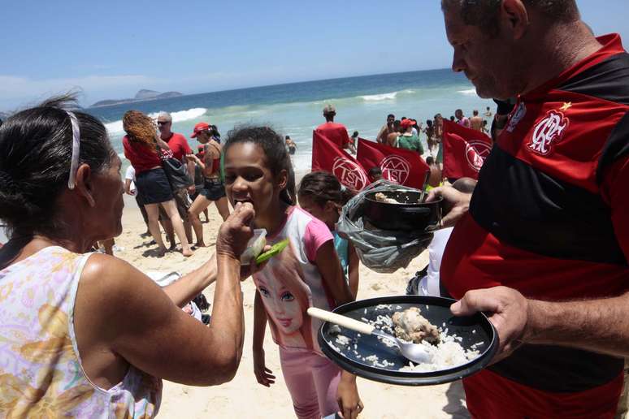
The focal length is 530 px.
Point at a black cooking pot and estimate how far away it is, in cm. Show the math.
Location: (402, 211)
Opposite edges: (362, 208), (440, 214)
Apparent size = sqrt((440 - 362)**2 + (214 - 208)**2) = 78 px
True size ~ 16.5 cm
Distance = focal length * true size / apparent size = 530 * 16.5 / 78 = 112.1 cm
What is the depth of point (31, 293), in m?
0.73
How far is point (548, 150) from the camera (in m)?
0.83
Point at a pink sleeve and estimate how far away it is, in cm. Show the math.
Location: (315, 238)
Opposite edges: (309, 260), (321, 221)
Apparent size = sqrt((321 - 309)**2 + (260 - 221)**2) = 41 px
True size ~ 9.3 cm
Distance = focal length * true size / apparent size = 530 * 9.3 / 41 = 120.2 cm
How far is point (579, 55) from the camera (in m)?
0.86
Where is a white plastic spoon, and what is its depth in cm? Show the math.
Location: (371, 330)
Opposite edges: (308, 308), (431, 359)
Apparent size = sqrt((431 - 308)**2 + (359 - 308)**2) = 133 px
True size ~ 20.7 cm
Distance = focal length * true size / apparent size = 530 * 20.7 / 133 = 82.5 cm
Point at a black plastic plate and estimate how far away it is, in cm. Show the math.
Location: (392, 356)
Opposite edges: (319, 341), (496, 339)
Apparent size = sqrt((496 - 319)**2 + (341 - 339)**2) = 177 px
True size ~ 27.9 cm
Distance = focal length * true size / apparent size = 530 * 27.9 / 177 = 83.5 cm
